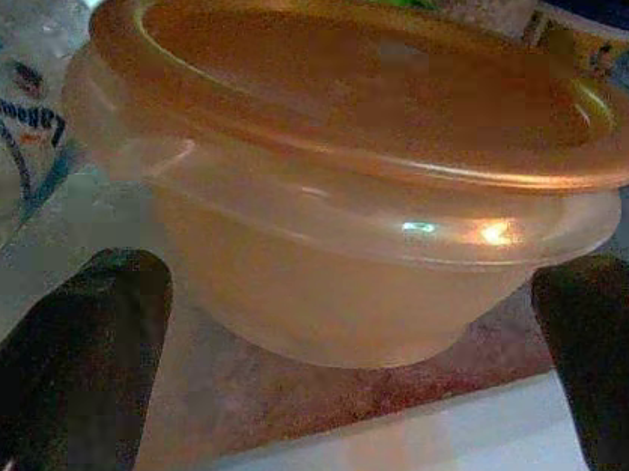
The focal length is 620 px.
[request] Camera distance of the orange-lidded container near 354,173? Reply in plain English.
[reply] The camera sees the orange-lidded container near 354,173 at a depth of 0.098 metres.
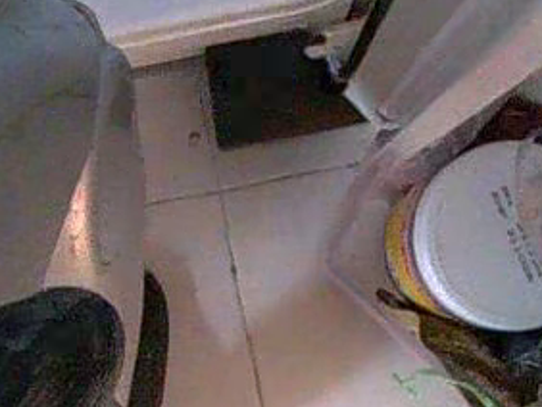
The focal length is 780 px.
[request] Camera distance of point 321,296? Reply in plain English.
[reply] The camera sees point 321,296 at a depth of 0.557 metres.
